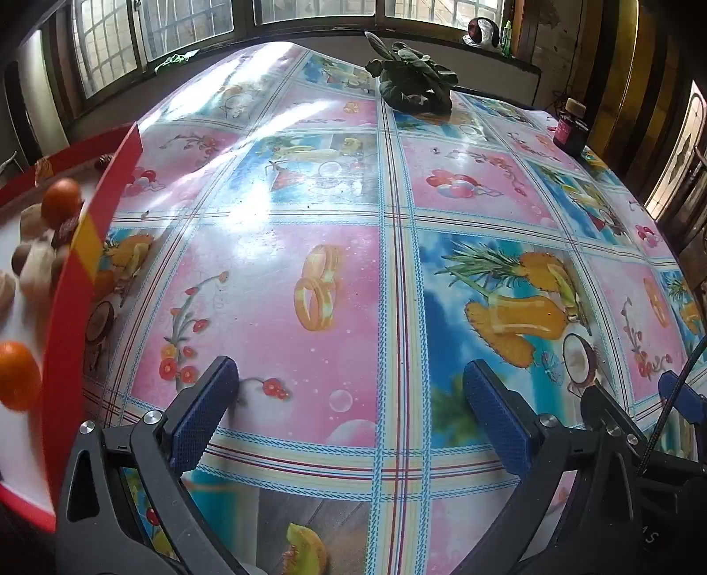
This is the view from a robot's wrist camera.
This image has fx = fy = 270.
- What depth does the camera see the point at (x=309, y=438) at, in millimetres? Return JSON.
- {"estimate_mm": 97}
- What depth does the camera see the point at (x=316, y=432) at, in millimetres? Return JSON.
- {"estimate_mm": 99}
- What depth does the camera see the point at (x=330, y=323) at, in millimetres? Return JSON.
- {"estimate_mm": 128}
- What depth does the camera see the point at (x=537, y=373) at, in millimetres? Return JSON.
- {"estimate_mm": 110}
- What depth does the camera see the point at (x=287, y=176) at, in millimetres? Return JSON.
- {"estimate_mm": 200}
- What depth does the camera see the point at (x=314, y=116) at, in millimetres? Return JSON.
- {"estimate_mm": 280}
